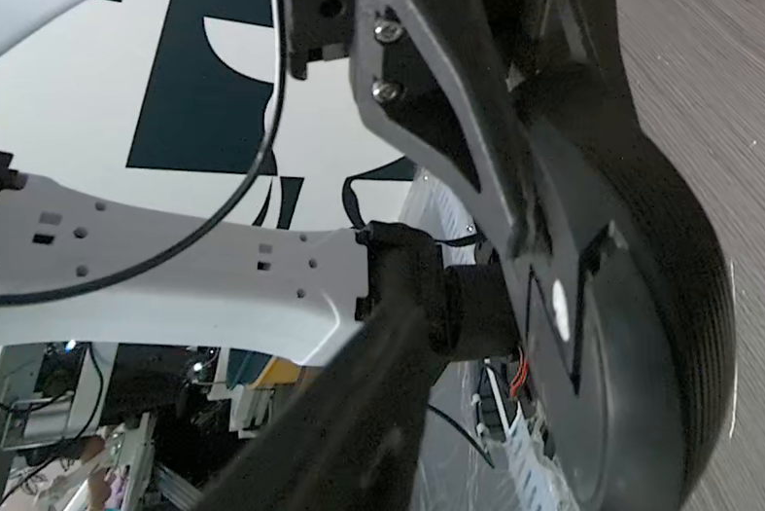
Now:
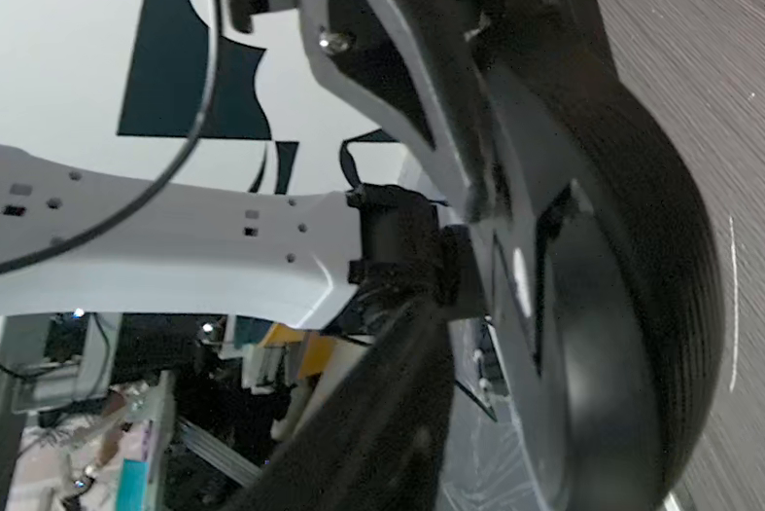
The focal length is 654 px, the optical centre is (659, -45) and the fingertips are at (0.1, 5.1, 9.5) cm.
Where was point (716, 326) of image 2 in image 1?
[724, 358]
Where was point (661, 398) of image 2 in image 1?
[687, 416]
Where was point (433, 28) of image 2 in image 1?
[481, 83]
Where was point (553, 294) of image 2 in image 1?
[594, 320]
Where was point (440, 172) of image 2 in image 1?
[483, 212]
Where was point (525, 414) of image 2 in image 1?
[556, 433]
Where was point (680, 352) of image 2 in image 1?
[705, 376]
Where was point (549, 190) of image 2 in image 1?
[589, 230]
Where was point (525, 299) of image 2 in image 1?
[563, 325]
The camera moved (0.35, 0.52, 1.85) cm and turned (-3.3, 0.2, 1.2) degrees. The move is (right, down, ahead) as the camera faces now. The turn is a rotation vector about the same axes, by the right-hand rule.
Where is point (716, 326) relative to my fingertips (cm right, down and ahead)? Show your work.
Same point in image 1: (724, 358)
Lens distortion: small, but non-square pixels can throw off triangulation
Depth by eye ≈ 10.0 cm
Right of the camera ≈ 0.9 cm
Down from the camera ≈ 5.3 cm
Offset = (right, down, depth) - fingertips = (0.9, 5.3, 10.0) - (0.1, 5.1, 9.5) = (0.8, 0.2, 0.5) cm
If I closed now, would that point be between the fingertips? yes
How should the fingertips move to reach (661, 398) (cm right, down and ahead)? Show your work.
Same point in image 1: (687, 416)
Lens distortion: small, but non-square pixels can throw off triangulation
Depth by eye ≈ 8.8 cm
Right of the camera ≈ 0.0 cm
Down from the camera ≈ 5.6 cm
Offset = (right, down, depth) - fingertips = (0.0, 5.6, 8.8) - (0.1, 5.1, 9.5) = (-0.1, 0.5, -0.7) cm
If I closed now, would that point be between the fingertips? yes
